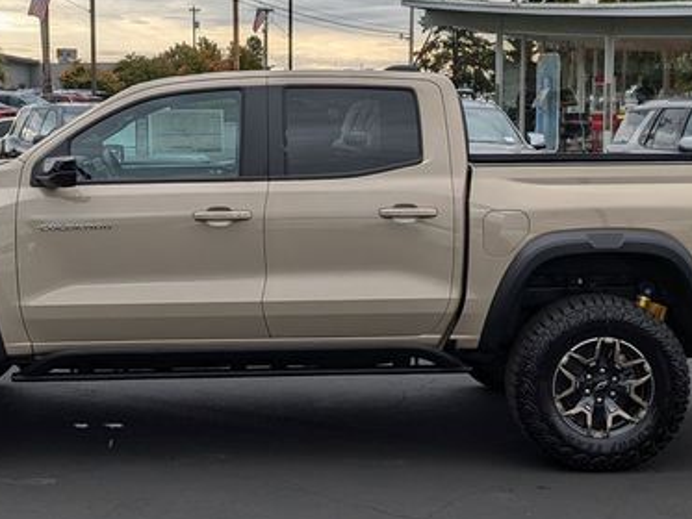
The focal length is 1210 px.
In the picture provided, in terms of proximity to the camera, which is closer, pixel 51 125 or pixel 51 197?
pixel 51 197

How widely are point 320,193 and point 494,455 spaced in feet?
5.34

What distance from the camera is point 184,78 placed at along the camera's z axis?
596 centimetres

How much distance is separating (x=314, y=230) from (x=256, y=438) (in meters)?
1.33

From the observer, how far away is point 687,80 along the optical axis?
3491 cm

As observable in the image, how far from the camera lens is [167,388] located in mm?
7593

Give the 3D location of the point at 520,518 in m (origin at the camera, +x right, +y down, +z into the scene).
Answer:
(0.74, 1.10, 5.25)

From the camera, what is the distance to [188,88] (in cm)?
593

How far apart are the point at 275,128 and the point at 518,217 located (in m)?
1.25

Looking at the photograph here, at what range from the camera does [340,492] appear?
18.3ft

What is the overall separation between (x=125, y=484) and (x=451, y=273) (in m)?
1.83

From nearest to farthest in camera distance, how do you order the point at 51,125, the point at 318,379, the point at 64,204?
1. the point at 64,204
2. the point at 318,379
3. the point at 51,125

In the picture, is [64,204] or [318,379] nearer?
[64,204]

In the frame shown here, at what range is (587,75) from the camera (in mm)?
33302

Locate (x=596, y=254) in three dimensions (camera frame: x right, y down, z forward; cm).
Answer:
(120, -2, 593)

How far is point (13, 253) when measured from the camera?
18.6 feet

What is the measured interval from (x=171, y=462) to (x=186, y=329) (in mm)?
722

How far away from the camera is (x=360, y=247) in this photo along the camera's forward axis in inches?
228

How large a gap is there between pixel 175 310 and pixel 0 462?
1215 millimetres

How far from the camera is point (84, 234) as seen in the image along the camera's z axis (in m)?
5.67

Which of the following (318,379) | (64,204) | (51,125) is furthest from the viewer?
(51,125)

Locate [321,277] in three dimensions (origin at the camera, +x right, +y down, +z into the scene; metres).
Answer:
(-0.12, 0.08, 5.78)

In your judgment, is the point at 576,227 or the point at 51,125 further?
the point at 51,125
